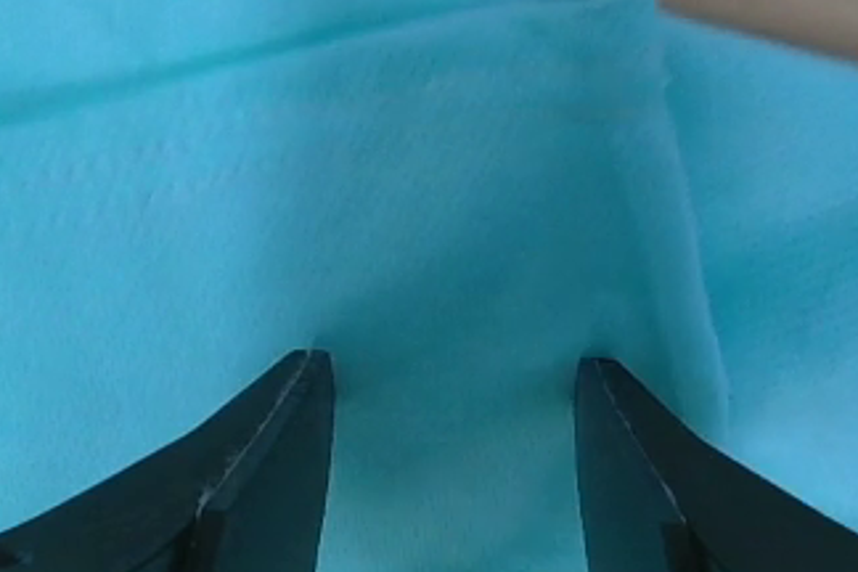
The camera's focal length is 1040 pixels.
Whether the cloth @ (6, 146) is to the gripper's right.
No.

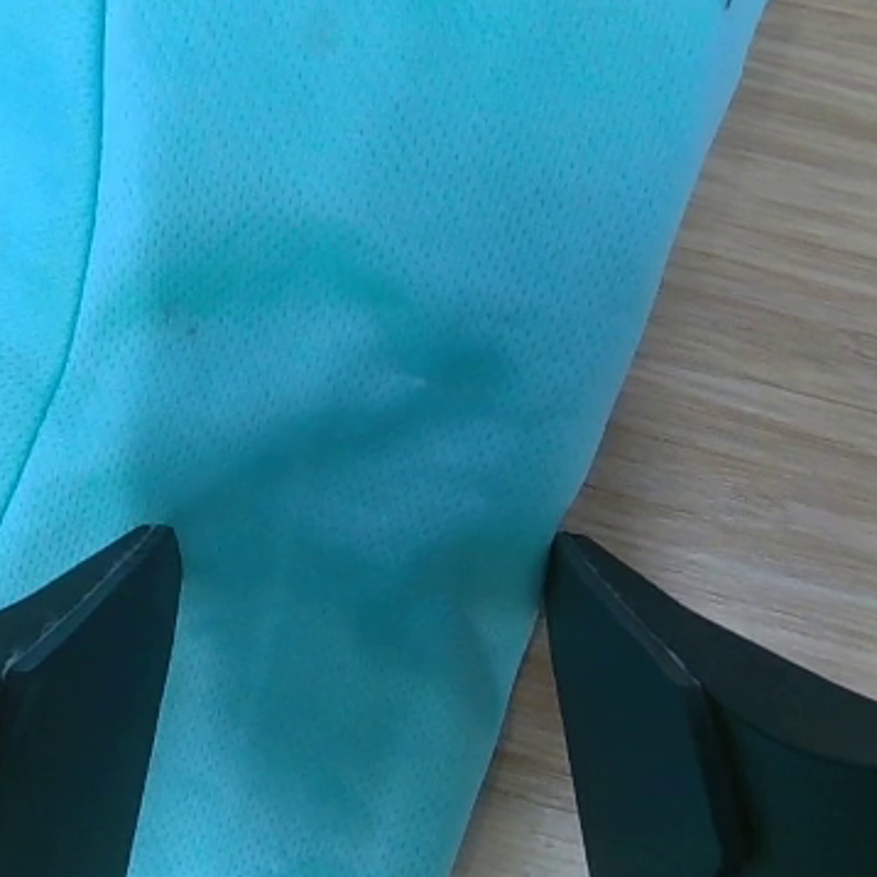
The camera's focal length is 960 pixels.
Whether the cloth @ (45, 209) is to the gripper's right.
No.

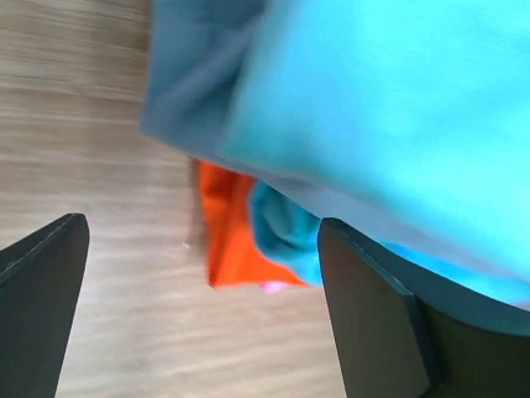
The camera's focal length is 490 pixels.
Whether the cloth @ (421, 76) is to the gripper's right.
Yes.

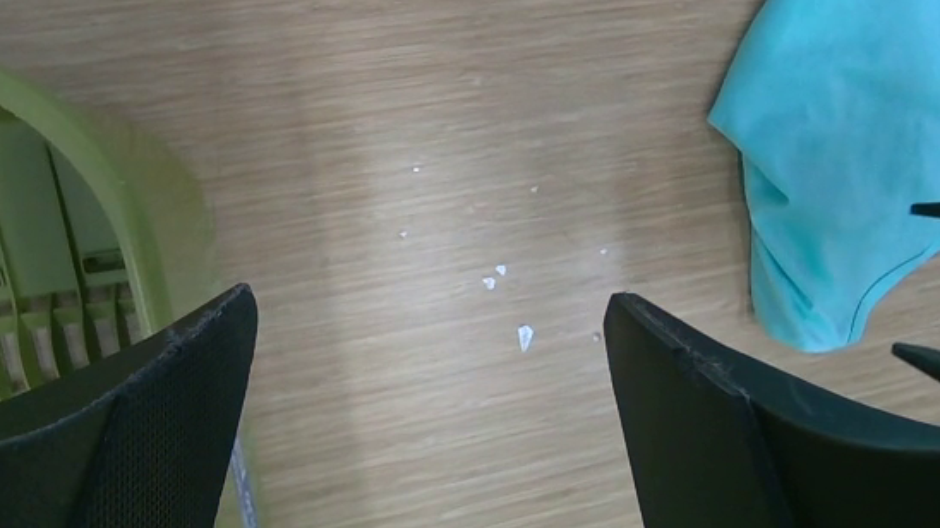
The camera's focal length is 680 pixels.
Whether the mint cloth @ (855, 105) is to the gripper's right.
Yes.

